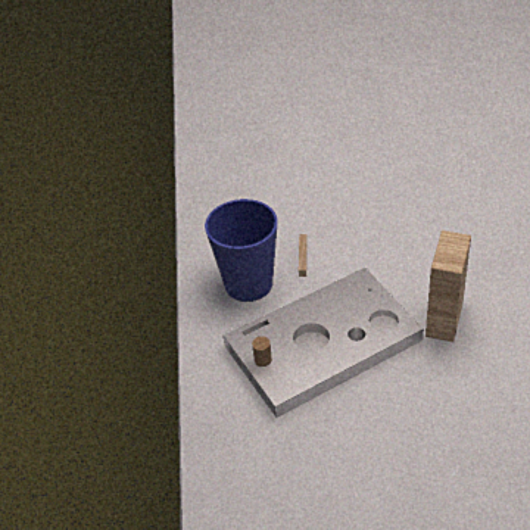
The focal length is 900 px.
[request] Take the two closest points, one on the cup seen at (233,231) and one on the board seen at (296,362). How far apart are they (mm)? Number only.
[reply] 37
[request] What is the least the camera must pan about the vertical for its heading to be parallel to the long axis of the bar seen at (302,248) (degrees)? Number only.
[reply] 7
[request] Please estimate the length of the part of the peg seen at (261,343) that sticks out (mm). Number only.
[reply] 28
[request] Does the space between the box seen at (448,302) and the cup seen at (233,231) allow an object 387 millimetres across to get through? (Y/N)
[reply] N.
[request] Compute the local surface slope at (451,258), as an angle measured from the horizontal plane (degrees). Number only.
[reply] 0
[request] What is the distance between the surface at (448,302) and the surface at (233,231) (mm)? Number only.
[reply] 265
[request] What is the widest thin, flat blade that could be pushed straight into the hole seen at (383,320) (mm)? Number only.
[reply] 33
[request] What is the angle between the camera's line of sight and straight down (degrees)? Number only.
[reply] 45
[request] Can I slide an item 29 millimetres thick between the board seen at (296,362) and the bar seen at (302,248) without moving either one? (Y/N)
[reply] Y.
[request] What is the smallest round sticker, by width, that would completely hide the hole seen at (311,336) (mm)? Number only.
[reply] 40
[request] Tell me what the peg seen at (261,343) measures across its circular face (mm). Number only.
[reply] 19
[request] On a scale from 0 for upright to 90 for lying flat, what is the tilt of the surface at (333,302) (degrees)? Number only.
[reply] 90
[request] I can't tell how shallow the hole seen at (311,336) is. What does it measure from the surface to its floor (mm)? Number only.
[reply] 15
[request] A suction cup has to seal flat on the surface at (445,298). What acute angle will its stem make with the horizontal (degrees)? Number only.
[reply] 0
